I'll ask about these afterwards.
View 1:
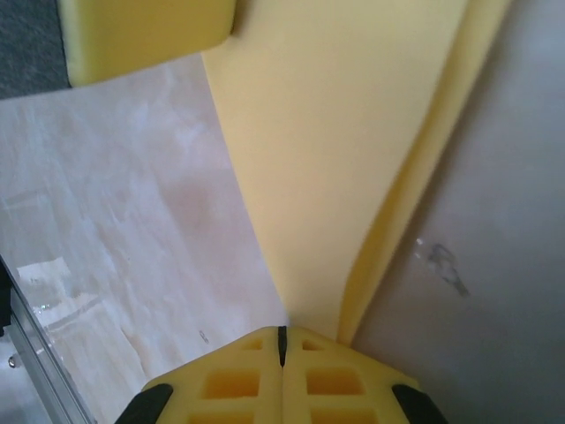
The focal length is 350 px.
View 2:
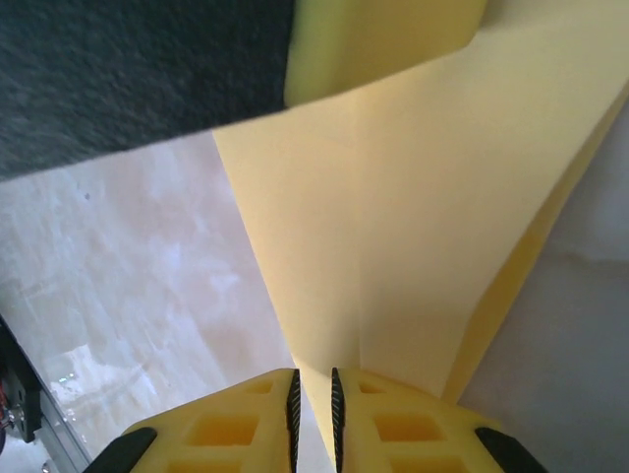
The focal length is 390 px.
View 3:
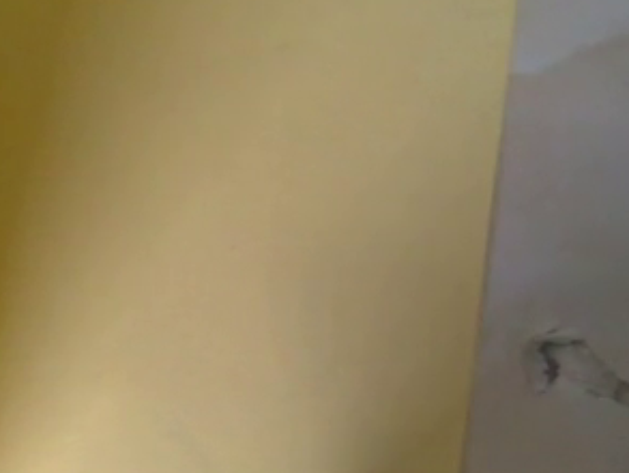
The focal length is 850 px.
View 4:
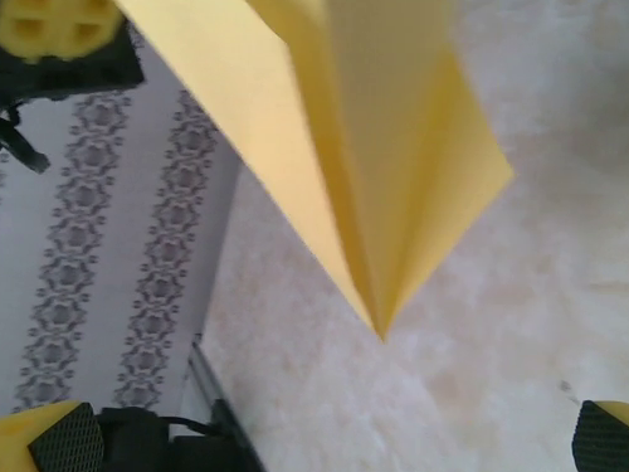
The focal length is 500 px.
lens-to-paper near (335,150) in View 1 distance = 7.8 cm
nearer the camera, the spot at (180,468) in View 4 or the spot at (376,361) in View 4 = the spot at (376,361) in View 4
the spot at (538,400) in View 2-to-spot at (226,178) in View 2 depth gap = 4.3 cm
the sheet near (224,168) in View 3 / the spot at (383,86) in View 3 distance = 2.2 cm
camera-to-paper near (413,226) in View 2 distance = 8.1 cm
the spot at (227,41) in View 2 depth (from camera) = 3.5 cm
